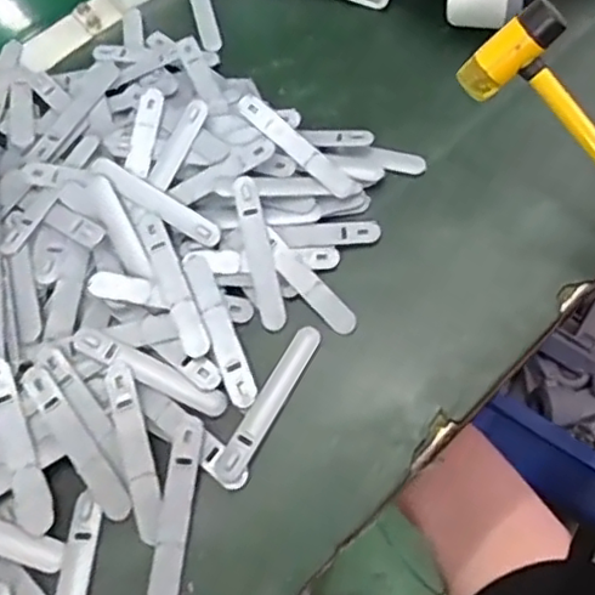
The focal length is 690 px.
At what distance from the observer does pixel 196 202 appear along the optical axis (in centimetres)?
44.7

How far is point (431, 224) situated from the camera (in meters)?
0.449

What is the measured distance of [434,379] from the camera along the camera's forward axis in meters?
0.412

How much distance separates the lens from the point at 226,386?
1.373ft

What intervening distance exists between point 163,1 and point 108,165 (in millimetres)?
187

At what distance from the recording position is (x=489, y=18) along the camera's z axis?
0.472 meters

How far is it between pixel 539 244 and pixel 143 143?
0.267 metres

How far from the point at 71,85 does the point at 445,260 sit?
0.309 m

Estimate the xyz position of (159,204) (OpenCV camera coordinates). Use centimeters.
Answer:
(-8.6, -6.0, 44.3)

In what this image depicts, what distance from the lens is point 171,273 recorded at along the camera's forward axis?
0.434m

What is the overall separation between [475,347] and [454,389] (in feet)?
0.100

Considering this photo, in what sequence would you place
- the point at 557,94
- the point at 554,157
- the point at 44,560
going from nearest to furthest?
the point at 557,94 < the point at 44,560 < the point at 554,157

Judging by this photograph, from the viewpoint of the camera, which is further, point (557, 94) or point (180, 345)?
point (180, 345)

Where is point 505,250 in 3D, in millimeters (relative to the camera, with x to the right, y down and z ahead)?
(135, -31, 441)

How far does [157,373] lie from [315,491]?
11.2 cm

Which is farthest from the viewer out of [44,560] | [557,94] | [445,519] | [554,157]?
[445,519]

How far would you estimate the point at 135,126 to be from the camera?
0.456 m

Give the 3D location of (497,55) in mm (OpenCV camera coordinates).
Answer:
(109, -132, 354)

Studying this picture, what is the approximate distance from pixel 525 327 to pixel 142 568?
0.248 meters

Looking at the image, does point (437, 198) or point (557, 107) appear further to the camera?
point (437, 198)

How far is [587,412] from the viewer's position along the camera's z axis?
98.8 cm

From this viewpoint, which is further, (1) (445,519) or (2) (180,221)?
(1) (445,519)

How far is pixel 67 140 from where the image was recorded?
490 millimetres
